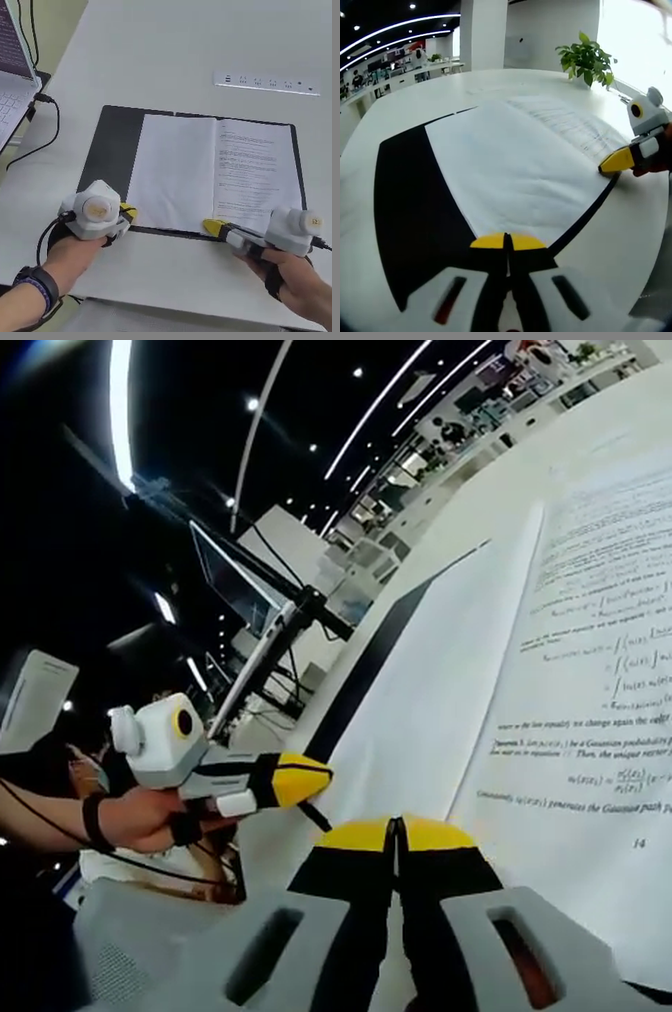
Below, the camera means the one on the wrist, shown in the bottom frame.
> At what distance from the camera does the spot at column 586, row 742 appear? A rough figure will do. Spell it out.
seven centimetres
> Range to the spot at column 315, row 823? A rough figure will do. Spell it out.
twenty-two centimetres
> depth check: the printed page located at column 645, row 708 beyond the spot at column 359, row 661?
no
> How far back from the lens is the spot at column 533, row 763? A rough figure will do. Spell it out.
eight centimetres
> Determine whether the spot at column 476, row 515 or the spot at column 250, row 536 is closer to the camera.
the spot at column 476, row 515
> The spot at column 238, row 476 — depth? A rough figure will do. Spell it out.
three hundred twenty-six centimetres
